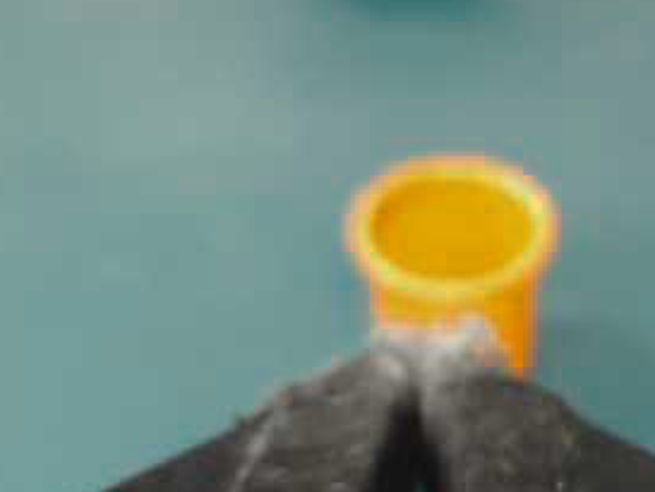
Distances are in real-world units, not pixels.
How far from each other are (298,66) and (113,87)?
0.240 ft

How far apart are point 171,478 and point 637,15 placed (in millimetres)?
562

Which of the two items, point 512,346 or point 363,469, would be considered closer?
point 363,469

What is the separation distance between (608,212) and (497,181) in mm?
90

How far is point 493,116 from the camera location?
0.599 m

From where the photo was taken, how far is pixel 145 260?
21.76 inches

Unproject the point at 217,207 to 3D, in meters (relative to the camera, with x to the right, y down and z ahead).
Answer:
(-0.040, -0.014, 0.570)

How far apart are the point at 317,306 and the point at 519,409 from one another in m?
0.408

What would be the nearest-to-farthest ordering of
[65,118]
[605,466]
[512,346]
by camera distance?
[605,466]
[512,346]
[65,118]

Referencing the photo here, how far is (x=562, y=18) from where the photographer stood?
25.26 inches

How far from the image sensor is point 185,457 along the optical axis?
113 millimetres

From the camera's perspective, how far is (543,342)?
51.3 centimetres

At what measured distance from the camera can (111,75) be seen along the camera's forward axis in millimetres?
632

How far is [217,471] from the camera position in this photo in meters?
0.109

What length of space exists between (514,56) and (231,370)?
19.5cm

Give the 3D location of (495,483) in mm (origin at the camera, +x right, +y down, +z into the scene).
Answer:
(12, 16, 106)

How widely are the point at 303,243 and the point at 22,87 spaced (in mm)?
148

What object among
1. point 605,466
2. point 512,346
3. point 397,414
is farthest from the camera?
point 512,346

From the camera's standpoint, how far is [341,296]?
533mm

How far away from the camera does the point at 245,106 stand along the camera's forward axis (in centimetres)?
61.2

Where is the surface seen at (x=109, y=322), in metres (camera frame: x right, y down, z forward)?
(-0.073, 0.026, 0.532)

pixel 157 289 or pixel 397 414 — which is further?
pixel 157 289

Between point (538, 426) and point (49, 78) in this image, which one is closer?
point (538, 426)
